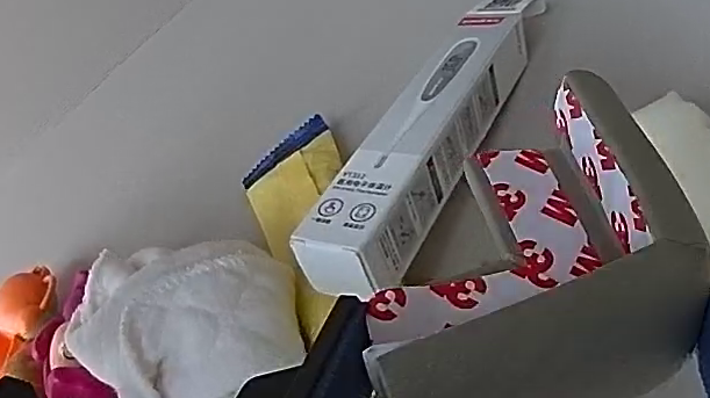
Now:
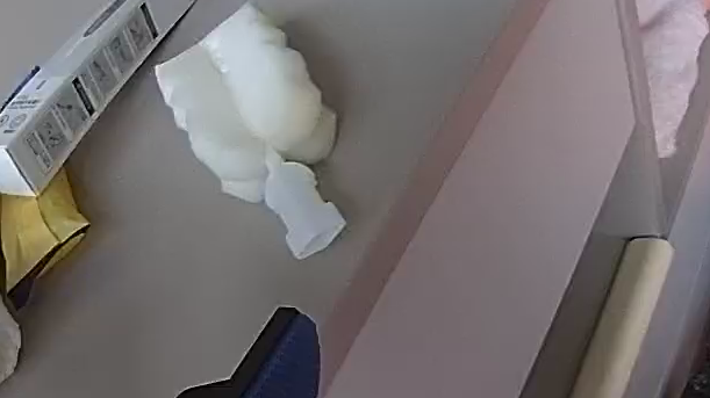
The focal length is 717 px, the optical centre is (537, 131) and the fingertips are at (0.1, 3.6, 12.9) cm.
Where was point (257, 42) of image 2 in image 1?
out of view
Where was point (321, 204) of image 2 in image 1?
out of view
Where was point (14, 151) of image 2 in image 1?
[365, 253]
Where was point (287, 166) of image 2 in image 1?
out of view
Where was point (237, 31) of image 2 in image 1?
[688, 130]
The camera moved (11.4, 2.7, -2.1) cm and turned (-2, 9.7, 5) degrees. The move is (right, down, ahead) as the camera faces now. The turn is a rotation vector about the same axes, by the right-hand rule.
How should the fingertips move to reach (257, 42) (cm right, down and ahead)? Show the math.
In image 1: out of view, so can't triangulate
Depth by eye ≈ 22.9 cm
Right of the camera ≈ -9.5 cm
Down from the camera ≈ -3.0 cm
Offset = (right, down, depth) − fingertips = (-9.5, -3.0, 22.9) − (0.1, 3.6, 12.9) = (-9.6, -6.6, 10.0) cm
Between the fingers? no
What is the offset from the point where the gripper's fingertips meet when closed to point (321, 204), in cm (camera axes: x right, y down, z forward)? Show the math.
In image 1: out of view, so can't triangulate
Depth by eye ≈ 20.2 cm
Right of the camera ≈ -6.3 cm
Down from the camera ≈ 2.2 cm
Offset = (right, down, depth) − fingertips = (-6.3, 2.2, 20.2) − (0.1, 3.6, 12.9) = (-6.4, -1.4, 7.3) cm
Between the fingers? no
